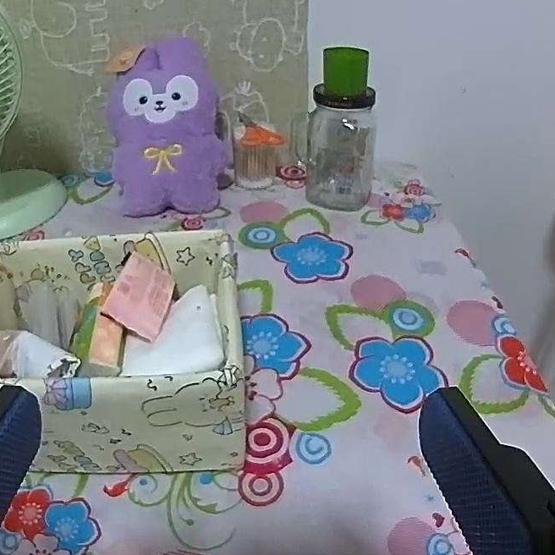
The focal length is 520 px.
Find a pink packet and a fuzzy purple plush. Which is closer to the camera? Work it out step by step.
Pink packet: pixel (136, 303), depth ≈ 33.4 cm
Fuzzy purple plush: pixel (159, 104), depth ≈ 59.6 cm
Depths: 33.4 < 59.6
Closer to the camera: pink packet
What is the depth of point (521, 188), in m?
0.745
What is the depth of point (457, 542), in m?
0.264
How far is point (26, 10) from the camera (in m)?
0.617
